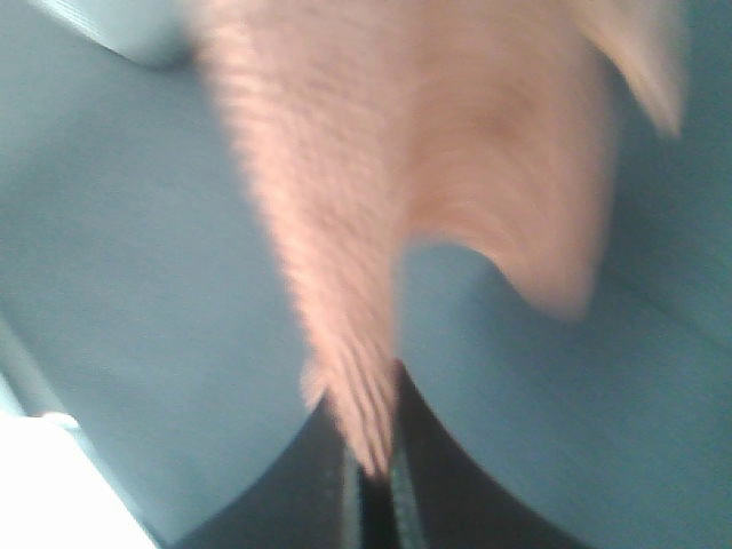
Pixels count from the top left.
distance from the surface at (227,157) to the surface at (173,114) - 2.6 inches
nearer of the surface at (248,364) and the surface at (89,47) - The surface at (248,364)
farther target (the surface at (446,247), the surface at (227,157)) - The surface at (227,157)
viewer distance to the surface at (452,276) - 14.8 inches
